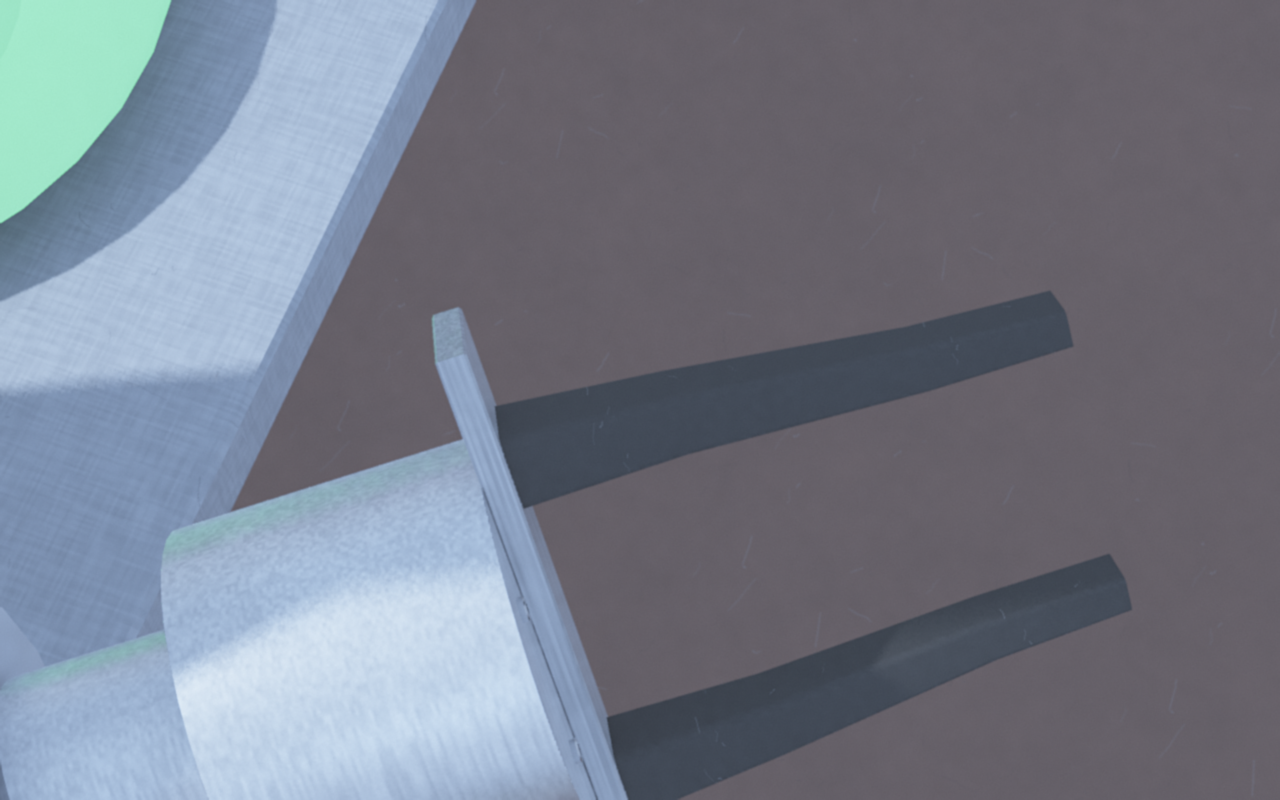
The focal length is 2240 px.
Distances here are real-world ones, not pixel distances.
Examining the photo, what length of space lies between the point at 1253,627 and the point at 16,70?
1.136m

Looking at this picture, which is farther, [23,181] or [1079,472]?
[1079,472]

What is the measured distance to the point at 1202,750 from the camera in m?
1.544

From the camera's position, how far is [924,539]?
1.610 m

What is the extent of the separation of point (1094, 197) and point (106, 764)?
1.403m

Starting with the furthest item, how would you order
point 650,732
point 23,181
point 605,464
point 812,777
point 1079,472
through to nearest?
point 1079,472 → point 812,777 → point 23,181 → point 650,732 → point 605,464

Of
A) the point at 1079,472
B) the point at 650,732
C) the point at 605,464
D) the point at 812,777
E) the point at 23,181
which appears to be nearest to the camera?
the point at 605,464

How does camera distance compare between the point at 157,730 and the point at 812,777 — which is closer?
the point at 157,730

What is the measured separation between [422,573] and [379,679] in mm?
21

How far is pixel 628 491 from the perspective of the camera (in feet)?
5.328

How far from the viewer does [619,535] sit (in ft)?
5.278

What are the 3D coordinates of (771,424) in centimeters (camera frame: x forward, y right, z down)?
(42.8, 2.5, 0.5)

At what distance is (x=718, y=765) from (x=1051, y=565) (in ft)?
3.863

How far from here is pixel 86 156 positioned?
2.171 feet

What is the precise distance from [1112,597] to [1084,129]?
135.8 centimetres

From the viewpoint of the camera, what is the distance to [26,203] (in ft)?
2.061

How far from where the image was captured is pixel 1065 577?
0.460 metres

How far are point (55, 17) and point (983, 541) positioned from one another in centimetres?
105.0

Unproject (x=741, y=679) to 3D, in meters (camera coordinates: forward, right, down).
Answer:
(0.467, 0.021, 0.058)

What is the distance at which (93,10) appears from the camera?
669 millimetres

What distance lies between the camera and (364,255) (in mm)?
1707

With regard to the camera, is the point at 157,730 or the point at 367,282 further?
the point at 367,282

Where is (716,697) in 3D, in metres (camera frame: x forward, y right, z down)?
(0.464, 0.016, 0.062)
